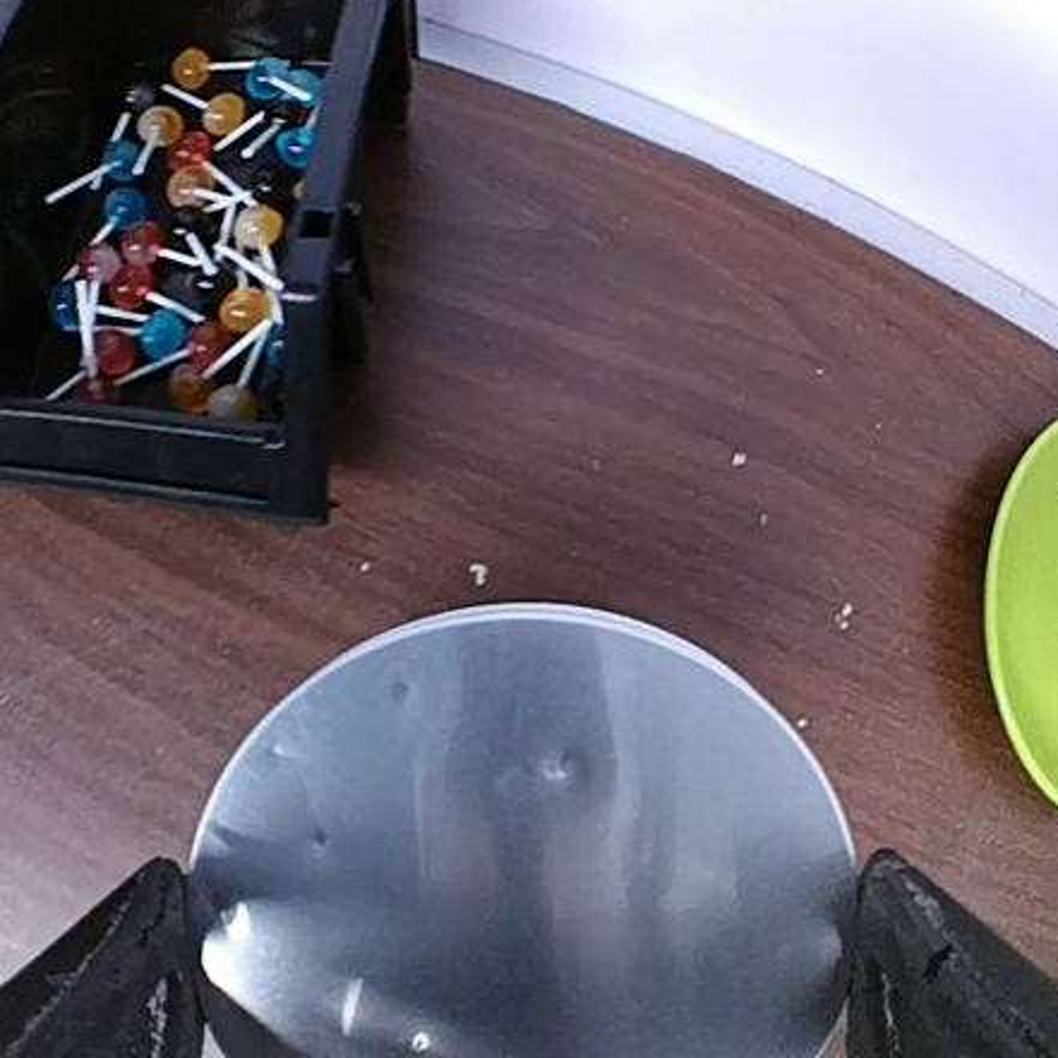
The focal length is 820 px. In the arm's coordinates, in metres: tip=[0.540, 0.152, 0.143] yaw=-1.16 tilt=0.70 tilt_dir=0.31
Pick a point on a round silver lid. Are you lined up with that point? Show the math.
Round silver lid: at (524, 831)
Spot straight below the gripper: (524, 912)
Gap right in the picture ~ -0.001 m
Gap up in the picture ~ 0.012 m
Picture right, in the arm's axes = (cos(yaw), sin(yaw)) = (cos(-1.16), sin(-1.16)) = (0.399, -0.917)
Picture up, in the arm's axes = (-sin(yaw), cos(yaw)) = (0.917, 0.399)
Move = gap right * picture right + gap up * picture up = -0.001 * (0.399, -0.917) + 0.012 * (0.917, 0.399) = (0.011, 0.006) m
Target = tip + move = (0.540, 0.152) + (0.011, 0.006) = (0.551, 0.158) m
Distance to move = sqrt(0.011**2 + 0.006**2) = 0.013 m
Lined up (within 0.02 m)? 0.013 < 0.02, so yes
